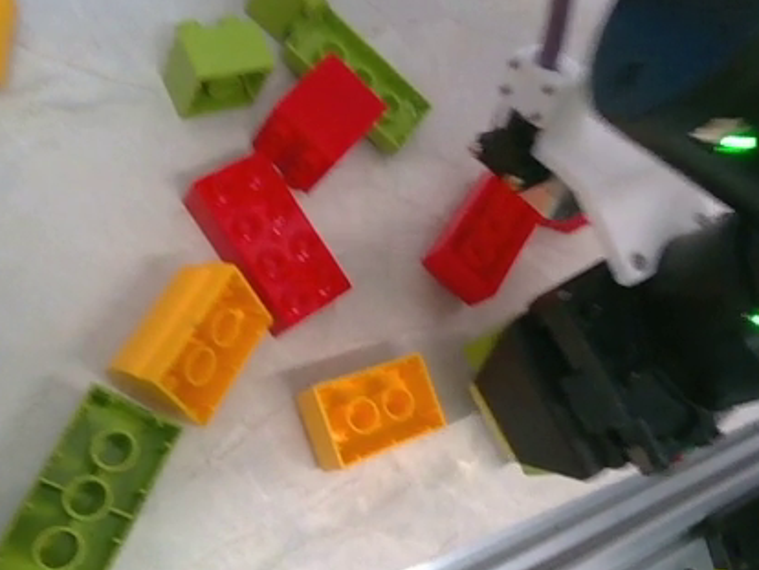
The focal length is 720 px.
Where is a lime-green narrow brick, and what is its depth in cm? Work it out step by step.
Pixel: (219, 66)
Opposite edges: (164, 73), (272, 53)
Size in the image = √((272 − 164)² + (73 − 53)²) = 110 px
Physical size ≈ 4.2 cm
Distance = focal length × physical size ÷ size in the image = 720 × 4.2 ÷ 110 = 27.5 cm
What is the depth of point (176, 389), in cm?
23.3
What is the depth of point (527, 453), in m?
0.266
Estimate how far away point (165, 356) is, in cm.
22.3
